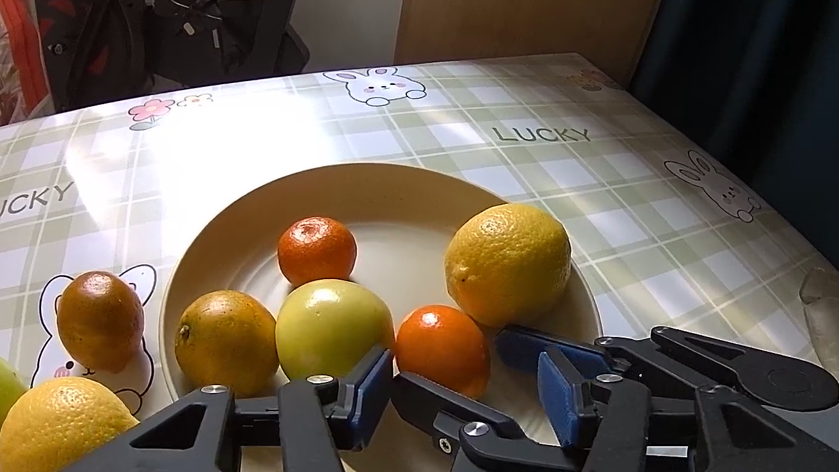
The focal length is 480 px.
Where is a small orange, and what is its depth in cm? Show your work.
Location: (441, 347)
Endpoints: (398, 328), (490, 363)
Size in the image = sqrt((490 - 398)^2 + (363 - 328)^2) = 98 px
Actual size: about 3.8 cm
Distance = focal length * actual size / size in the image = 480 * 3.8 / 98 = 18.6 cm
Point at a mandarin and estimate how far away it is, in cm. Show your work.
Location: (317, 251)
Endpoints: (277, 256), (356, 244)
Size in the image = sqrt((356 - 277)^2 + (256 - 244)^2) = 80 px
Actual size: about 3.7 cm
Distance = focal length * actual size / size in the image = 480 * 3.7 / 80 = 22.2 cm
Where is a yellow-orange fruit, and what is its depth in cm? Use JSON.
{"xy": [225, 341], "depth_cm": 15.4}
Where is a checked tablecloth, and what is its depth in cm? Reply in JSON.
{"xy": [634, 196], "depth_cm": 34.5}
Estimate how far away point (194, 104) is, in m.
0.333
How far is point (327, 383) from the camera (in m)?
0.105
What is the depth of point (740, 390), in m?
0.139
